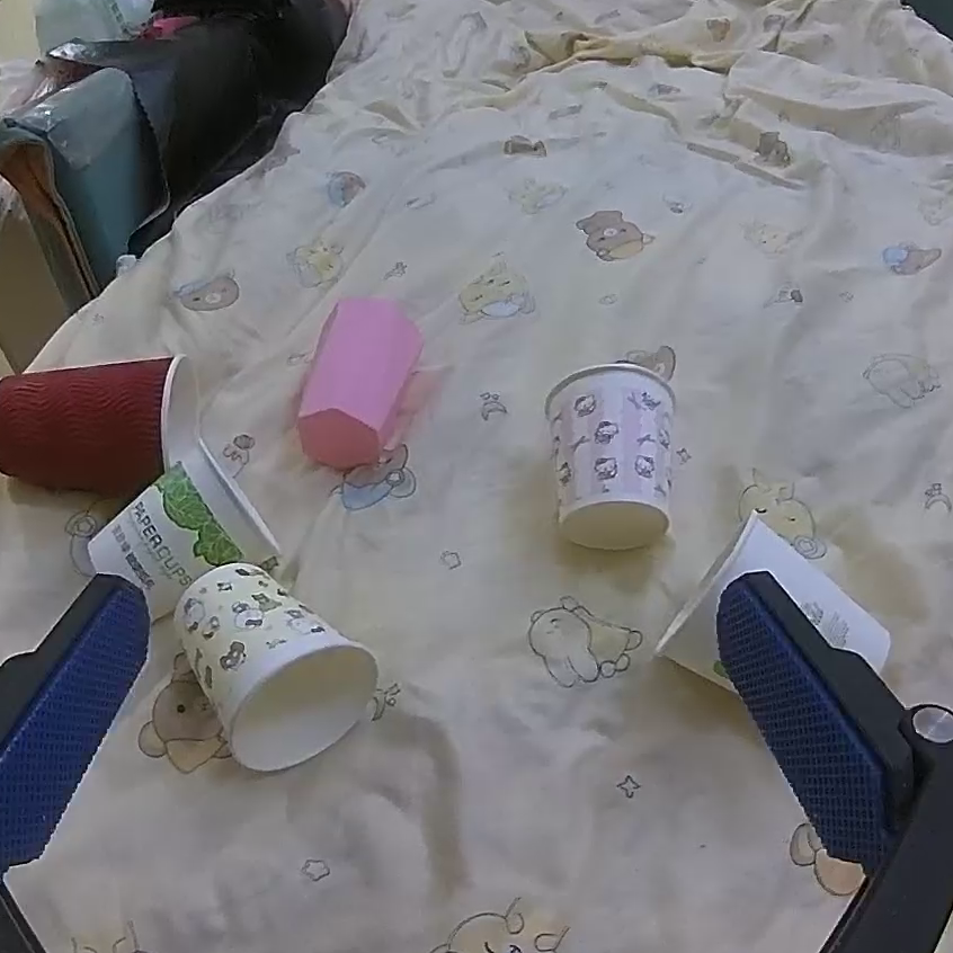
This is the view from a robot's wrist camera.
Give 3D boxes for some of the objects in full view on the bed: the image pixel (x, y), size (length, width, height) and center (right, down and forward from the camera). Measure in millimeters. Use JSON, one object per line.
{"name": "white paper cup", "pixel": [283, 686], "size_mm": [69, 68, 64], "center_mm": [-87, 81, 278]}
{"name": "white paper cup", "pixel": [611, 426], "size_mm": [68, 63, 54], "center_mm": [66, -5, 333]}

